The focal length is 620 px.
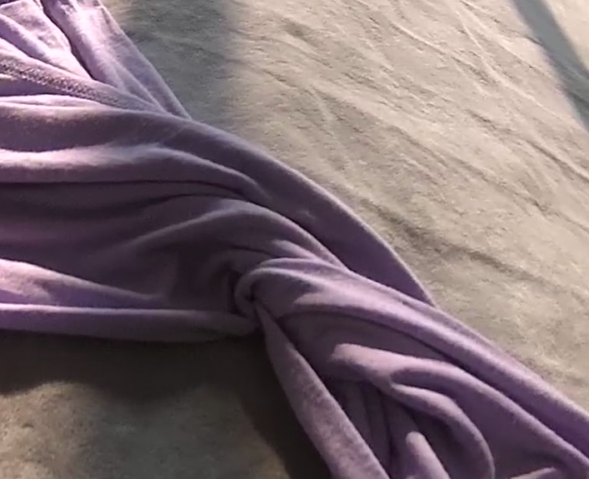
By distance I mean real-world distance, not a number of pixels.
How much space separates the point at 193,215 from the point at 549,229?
205 millimetres

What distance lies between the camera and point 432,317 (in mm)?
194

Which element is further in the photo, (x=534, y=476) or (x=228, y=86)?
(x=228, y=86)

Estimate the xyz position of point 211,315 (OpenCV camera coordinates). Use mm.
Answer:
(-25, 22, 183)

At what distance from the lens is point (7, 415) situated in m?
0.15

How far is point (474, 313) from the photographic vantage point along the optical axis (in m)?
0.24

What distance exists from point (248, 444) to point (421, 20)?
33.2 cm

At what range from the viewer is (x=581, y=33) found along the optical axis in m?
0.58

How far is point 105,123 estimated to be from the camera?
0.634 feet

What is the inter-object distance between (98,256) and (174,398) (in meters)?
0.05

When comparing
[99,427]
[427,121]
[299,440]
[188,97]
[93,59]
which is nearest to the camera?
[99,427]

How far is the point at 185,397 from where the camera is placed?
6.78 inches

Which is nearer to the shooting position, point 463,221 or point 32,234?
point 32,234

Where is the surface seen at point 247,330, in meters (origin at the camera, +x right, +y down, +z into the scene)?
(-0.015, 0.027, 0.189)

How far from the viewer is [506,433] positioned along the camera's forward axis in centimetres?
18.1

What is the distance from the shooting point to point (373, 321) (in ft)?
0.60

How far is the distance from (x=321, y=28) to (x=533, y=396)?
0.23 meters

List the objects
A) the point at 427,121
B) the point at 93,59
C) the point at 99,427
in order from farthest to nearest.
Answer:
1. the point at 427,121
2. the point at 93,59
3. the point at 99,427

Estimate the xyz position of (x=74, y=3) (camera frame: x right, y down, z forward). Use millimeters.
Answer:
(-99, -106, 249)

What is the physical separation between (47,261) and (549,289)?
21.7 centimetres

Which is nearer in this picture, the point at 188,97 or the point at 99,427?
the point at 99,427

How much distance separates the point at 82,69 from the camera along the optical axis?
22.6 cm

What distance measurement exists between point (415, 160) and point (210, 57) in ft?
0.36
